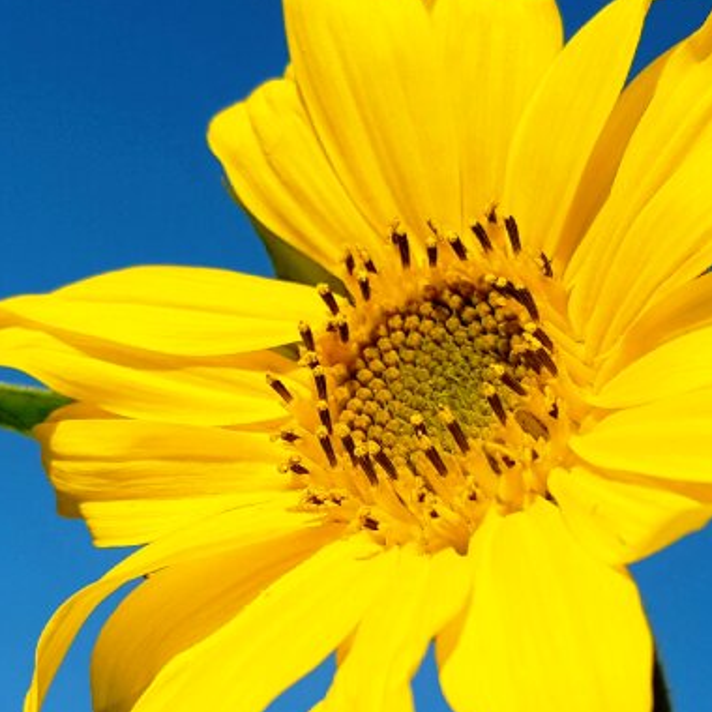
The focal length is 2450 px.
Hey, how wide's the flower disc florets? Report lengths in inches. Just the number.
1.3

